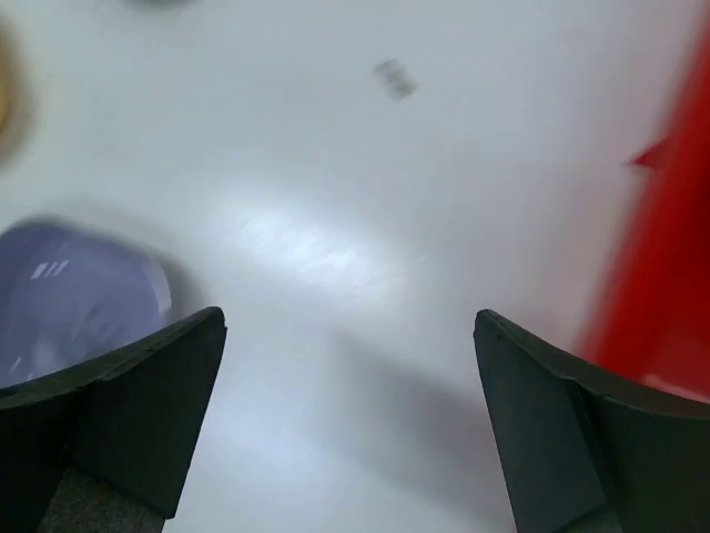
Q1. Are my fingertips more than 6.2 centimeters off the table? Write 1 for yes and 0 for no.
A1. 1

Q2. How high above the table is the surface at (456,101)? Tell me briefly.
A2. Relative to the table, the height of the surface at (456,101) is 0 centimeters.

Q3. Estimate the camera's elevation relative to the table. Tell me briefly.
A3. The camera is 28 centimeters above the table.

